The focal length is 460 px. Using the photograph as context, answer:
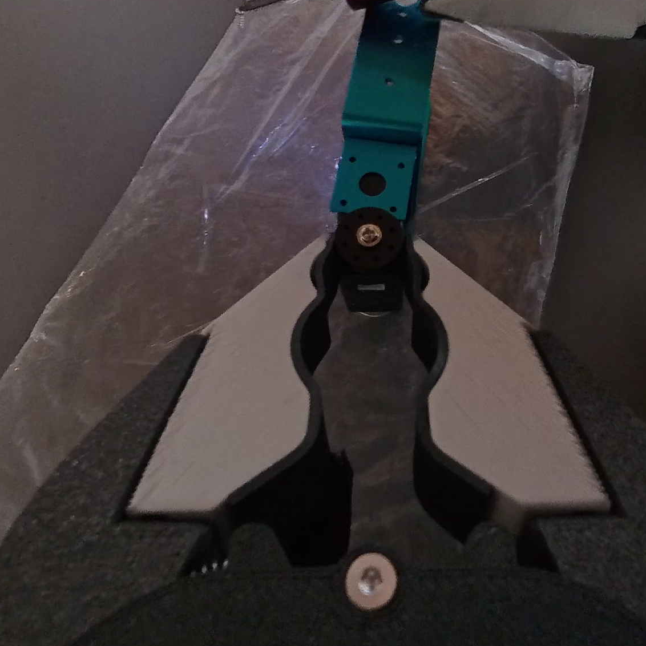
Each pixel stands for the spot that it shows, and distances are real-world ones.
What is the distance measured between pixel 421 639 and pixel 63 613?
4.0 cm

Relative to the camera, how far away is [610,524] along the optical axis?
0.059m

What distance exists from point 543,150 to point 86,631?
0.212 m

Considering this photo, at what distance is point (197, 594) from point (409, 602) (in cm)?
2.3

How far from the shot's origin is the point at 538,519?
0.202ft

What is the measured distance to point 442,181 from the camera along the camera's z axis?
0.617 ft

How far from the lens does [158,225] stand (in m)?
0.193

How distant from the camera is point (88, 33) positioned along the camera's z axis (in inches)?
8.77

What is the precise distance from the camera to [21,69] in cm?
21.9

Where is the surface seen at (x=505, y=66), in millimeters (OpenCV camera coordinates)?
(89, -124, 201)

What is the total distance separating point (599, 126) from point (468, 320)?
6.36 inches

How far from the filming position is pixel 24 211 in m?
0.199

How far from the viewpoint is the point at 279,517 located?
7.4 centimetres

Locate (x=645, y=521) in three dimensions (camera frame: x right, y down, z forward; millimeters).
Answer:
(44, 26, 59)

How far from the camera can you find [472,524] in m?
0.072

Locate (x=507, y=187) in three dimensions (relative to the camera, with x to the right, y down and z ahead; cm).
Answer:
(8.1, -5.9, 18.5)
